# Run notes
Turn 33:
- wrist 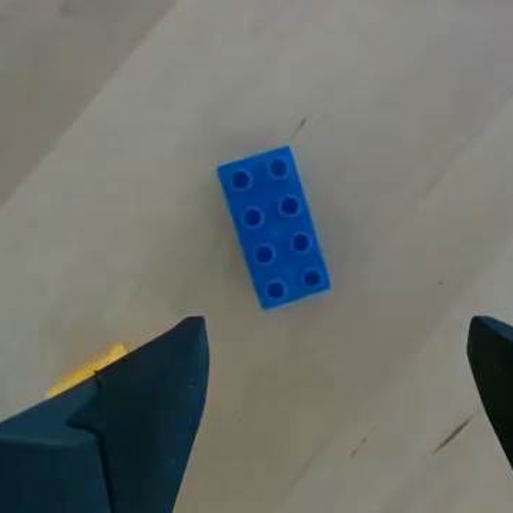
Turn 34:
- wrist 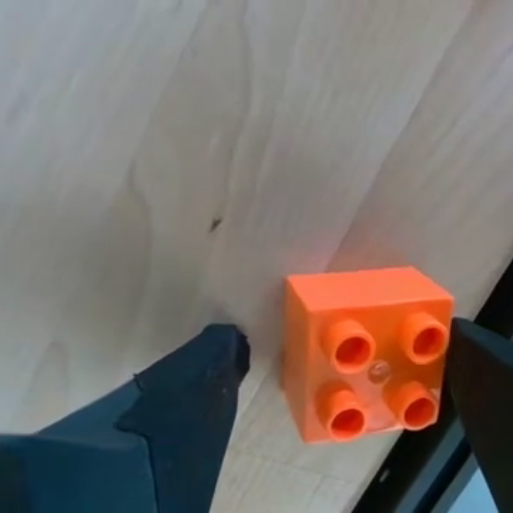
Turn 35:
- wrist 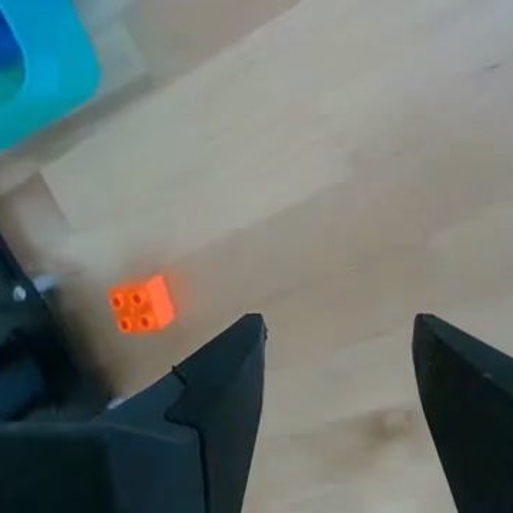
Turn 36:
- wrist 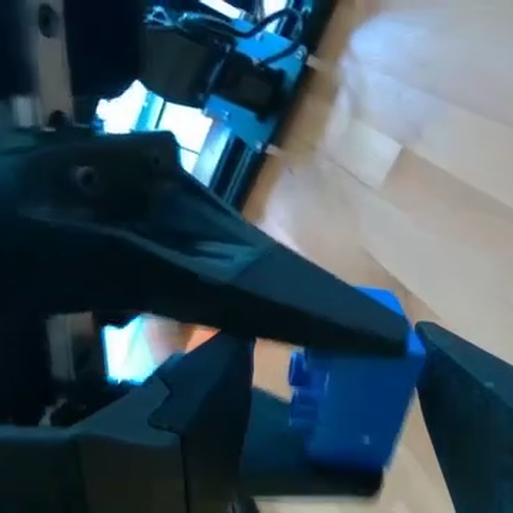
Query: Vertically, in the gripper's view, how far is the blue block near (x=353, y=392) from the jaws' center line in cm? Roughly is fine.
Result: According to the wrist camera, the blue block near (x=353, y=392) sits relative to the claw's center line at 1 cm down.
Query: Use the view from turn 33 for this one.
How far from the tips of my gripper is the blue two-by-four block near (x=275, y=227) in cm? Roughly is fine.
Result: Measured at the fingertips, my distance to the blue two-by-four block near (x=275, y=227) is 9 cm.
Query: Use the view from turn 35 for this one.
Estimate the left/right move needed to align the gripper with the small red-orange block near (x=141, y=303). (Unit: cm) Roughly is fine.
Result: Lining my fingers up with the small red-orange block near (x=141, y=303) takes a sideways move of 11 cm left.
